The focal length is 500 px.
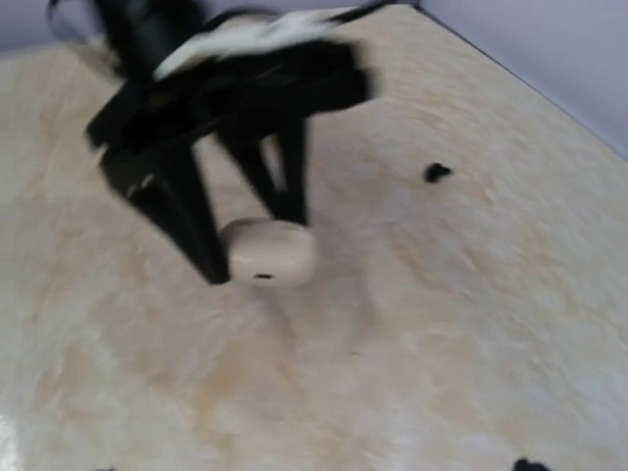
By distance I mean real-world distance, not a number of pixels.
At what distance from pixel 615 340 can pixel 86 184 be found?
44.1 cm

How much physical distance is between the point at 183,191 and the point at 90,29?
23.10 inches

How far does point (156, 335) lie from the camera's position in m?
0.31

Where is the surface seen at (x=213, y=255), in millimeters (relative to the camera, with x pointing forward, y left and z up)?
(240, 46, -10)

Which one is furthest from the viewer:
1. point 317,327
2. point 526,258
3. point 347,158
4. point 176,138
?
point 347,158

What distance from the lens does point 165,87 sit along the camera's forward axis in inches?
8.39

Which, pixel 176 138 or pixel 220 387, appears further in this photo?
pixel 220 387

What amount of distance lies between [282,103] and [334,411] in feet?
0.60

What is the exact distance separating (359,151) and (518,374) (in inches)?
9.91

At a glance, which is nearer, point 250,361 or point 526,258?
point 250,361

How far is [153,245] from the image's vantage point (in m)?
0.36

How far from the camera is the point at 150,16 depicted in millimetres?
221

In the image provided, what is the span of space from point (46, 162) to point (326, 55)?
1.171 feet

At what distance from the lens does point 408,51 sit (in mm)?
651

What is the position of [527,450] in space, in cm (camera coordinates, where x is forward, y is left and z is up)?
(27.0, -13.0, -12.8)

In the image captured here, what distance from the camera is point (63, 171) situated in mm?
420

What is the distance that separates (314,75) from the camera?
0.17m

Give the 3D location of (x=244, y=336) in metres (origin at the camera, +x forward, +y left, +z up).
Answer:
(0.315, 0.041, -0.064)

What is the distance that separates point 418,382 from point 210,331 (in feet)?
0.44

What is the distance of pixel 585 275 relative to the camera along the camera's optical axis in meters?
0.38

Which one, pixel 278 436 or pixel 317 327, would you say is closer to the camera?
pixel 278 436

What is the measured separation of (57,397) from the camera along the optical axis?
0.886 feet

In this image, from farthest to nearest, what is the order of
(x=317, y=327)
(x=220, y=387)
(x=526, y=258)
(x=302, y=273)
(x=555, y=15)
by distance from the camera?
1. (x=555, y=15)
2. (x=526, y=258)
3. (x=317, y=327)
4. (x=220, y=387)
5. (x=302, y=273)
